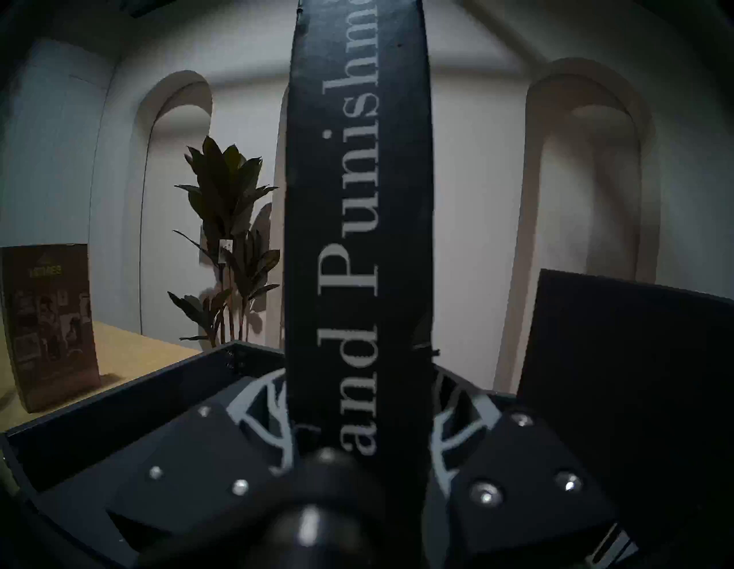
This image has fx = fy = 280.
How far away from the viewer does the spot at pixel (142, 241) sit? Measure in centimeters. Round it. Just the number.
198
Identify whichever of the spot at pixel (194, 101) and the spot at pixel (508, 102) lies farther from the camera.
spot at pixel (194, 101)
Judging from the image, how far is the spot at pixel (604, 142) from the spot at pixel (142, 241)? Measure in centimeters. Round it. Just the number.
319
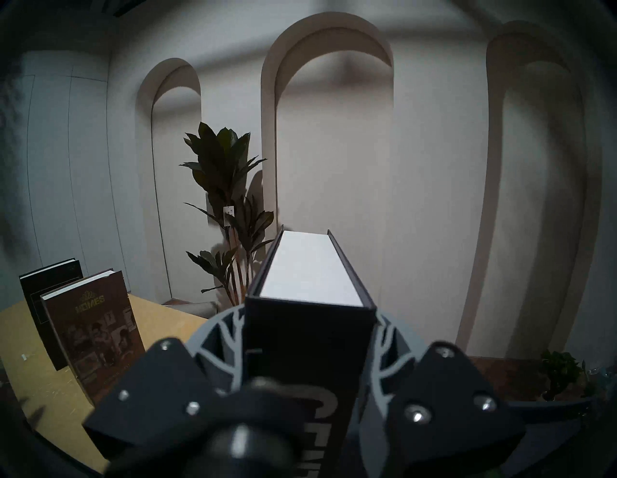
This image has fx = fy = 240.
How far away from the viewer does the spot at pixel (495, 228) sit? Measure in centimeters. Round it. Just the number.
129
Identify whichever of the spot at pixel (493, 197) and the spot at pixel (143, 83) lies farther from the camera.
spot at pixel (143, 83)
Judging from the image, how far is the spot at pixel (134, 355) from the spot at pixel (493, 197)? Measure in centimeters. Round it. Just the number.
178
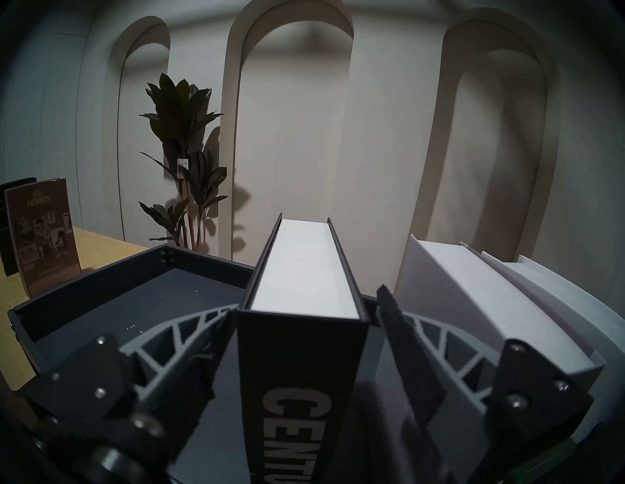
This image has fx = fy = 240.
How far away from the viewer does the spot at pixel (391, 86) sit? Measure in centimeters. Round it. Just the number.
120
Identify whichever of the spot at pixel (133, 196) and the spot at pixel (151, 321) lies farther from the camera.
spot at pixel (133, 196)
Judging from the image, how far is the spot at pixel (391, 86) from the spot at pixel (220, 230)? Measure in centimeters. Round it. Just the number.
145
